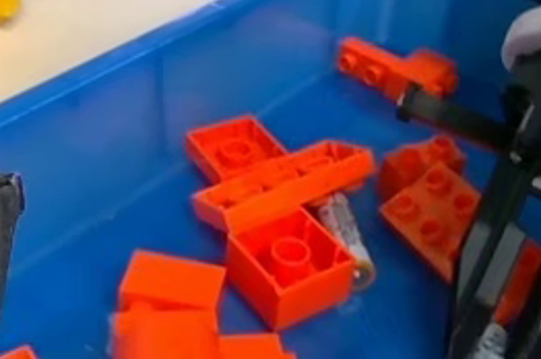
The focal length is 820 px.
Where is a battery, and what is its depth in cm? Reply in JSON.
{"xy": [335, 213], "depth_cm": 28.2}
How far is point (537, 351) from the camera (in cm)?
22.6
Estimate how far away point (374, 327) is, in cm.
25.6
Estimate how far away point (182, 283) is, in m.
0.25
